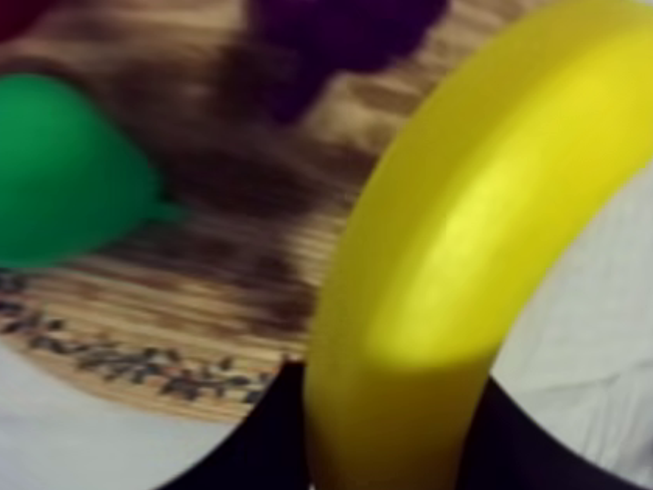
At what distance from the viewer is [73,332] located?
25.3cm

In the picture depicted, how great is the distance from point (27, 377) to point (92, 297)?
0.196 ft

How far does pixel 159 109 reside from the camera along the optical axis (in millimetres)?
230

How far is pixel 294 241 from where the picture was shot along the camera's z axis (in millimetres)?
260

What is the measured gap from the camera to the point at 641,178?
0.28 m

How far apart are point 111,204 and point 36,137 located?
0.129ft

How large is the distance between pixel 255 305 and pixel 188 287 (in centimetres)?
3.1

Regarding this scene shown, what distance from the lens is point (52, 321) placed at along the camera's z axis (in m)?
0.25

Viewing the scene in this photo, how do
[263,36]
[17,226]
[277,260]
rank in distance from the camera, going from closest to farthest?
[17,226], [263,36], [277,260]

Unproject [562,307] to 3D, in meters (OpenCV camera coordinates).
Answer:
(0.123, 0.032, 0.297)

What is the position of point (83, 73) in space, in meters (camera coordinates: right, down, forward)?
(-0.098, -0.068, 0.220)

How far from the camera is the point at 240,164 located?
9.62 inches

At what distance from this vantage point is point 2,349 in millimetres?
255

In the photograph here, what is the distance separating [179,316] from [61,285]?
0.182ft

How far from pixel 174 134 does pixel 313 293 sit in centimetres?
9.3

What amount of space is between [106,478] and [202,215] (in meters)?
0.15

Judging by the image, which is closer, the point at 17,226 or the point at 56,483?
the point at 17,226

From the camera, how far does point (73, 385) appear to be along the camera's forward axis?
0.26 m

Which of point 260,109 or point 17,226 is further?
point 260,109

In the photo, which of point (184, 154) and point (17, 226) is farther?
point (184, 154)

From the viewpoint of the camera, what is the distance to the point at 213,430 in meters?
0.29

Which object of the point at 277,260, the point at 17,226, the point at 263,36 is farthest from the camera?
the point at 277,260

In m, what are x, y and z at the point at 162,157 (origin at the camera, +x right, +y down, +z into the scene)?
(-0.067, -0.035, 0.237)
